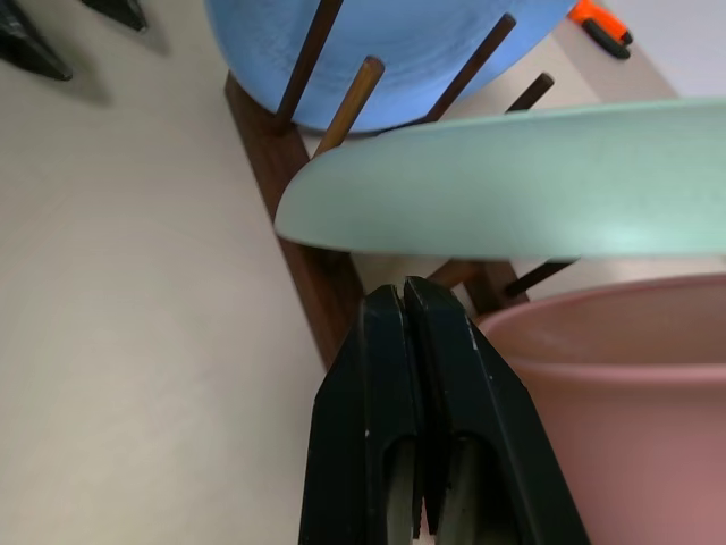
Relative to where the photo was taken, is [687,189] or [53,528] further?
[53,528]

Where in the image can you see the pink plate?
[613, 374]

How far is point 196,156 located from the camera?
0.224 meters

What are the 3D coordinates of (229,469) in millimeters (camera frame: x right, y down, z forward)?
(-48, 74, 168)

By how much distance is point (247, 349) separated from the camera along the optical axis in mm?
191

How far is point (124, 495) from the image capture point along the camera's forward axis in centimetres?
15.1

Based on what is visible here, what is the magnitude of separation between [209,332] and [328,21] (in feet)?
0.441

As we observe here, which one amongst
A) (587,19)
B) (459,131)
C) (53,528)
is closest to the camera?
(459,131)

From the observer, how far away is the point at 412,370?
0.069 m

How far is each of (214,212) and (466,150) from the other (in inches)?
5.86

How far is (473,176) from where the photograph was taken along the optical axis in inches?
3.73

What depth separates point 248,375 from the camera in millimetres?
187

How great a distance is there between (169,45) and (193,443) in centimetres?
21.0

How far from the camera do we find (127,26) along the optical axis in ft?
0.763

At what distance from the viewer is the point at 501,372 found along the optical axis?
2.61 inches

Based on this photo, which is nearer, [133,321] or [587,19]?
[133,321]

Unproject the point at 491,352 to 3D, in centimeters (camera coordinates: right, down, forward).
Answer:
(2.1, 1.2, 6.9)
